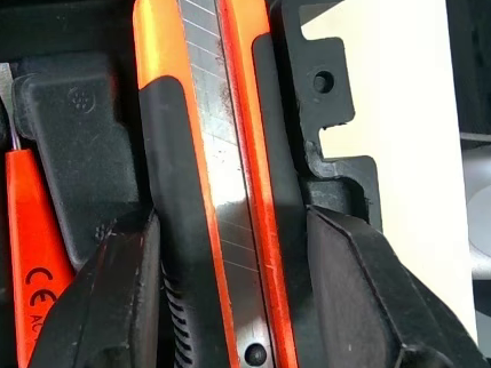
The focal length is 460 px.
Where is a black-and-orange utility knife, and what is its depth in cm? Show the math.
Location: (215, 196)
Edge pixels: (152, 195), (297, 180)
Size in pixels = √((297 - 152)² + (195 - 180)²) = 146 px
Real size ≈ 3.3 cm
Distance = focal length · real size / size in pixels = 460 · 3.3 / 146 = 10.4 cm
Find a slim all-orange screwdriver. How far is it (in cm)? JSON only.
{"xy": [34, 241], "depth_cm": 9.6}
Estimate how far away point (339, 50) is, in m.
0.10
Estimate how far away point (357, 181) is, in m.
0.10
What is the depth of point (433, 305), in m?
0.07
